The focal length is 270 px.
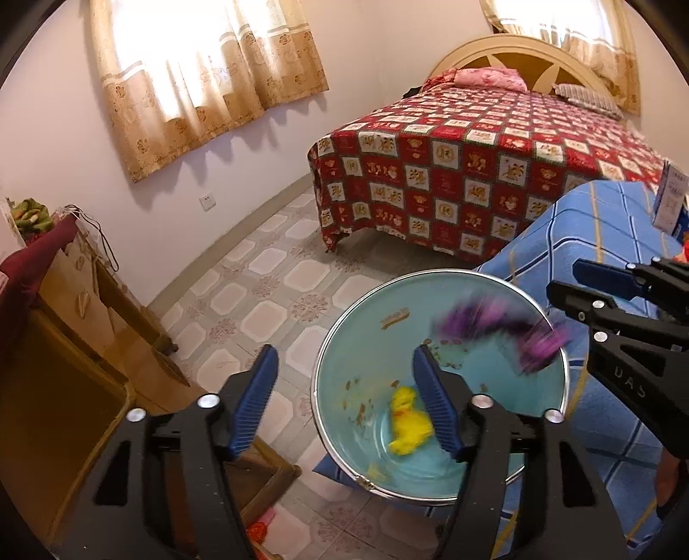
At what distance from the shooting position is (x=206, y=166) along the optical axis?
1290 millimetres

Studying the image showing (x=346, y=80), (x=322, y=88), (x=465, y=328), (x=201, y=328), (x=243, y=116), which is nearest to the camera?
(x=465, y=328)

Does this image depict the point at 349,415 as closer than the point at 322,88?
Yes

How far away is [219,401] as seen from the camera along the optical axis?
7.2cm

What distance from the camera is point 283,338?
3.365 ft

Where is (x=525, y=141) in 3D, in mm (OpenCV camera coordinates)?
(481, -378, 514)

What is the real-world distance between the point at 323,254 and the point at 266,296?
351 millimetres

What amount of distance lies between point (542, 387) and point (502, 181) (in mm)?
620

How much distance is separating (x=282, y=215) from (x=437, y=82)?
166.1 centimetres

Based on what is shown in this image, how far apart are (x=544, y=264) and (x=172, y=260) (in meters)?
1.634

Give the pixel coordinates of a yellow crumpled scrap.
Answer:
[407,420]

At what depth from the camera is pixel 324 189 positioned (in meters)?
1.030

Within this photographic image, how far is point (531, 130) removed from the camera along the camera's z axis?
57.5 cm

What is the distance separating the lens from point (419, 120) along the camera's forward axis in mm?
760

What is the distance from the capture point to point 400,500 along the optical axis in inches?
5.11

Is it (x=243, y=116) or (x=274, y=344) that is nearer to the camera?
(x=274, y=344)

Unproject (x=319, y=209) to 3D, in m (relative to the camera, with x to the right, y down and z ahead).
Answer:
(-0.113, -0.324, 1.126)

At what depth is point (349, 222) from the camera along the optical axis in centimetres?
109.6
